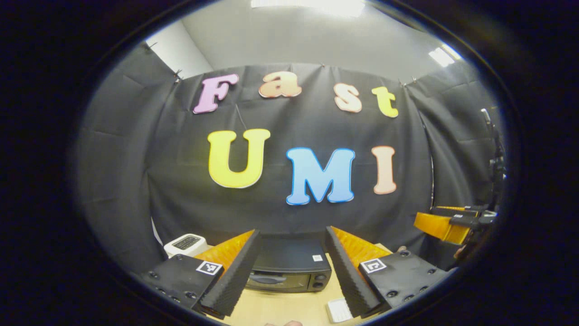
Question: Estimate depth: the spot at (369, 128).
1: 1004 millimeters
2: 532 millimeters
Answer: 2

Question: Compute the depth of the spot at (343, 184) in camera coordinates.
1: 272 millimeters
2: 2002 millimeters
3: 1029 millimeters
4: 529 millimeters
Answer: 4

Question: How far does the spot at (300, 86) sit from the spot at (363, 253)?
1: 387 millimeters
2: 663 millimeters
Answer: 2

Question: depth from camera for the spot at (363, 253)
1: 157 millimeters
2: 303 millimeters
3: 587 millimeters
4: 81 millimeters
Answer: 4

